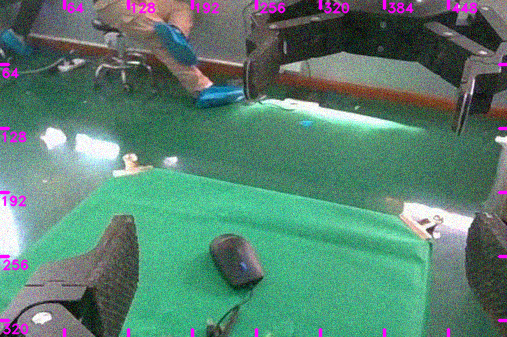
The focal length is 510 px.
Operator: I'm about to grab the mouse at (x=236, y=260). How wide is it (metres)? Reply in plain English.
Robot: In reality, the mouse at (x=236, y=260) is 0.059 m wide.
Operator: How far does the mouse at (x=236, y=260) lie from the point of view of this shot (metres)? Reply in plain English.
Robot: The estimated depth of the mouse at (x=236, y=260) from the camera is 0.732 m.
